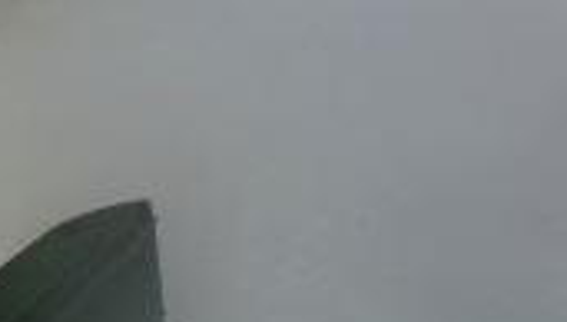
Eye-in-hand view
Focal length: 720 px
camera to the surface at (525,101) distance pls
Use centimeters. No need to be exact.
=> Close to 26cm.
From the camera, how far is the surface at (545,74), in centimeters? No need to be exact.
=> That's 27cm.
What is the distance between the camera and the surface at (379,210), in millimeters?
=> Depth: 226mm.
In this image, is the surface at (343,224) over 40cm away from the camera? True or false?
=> False.
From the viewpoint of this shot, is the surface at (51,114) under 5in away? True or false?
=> False.
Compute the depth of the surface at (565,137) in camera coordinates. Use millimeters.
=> Maybe 237mm.
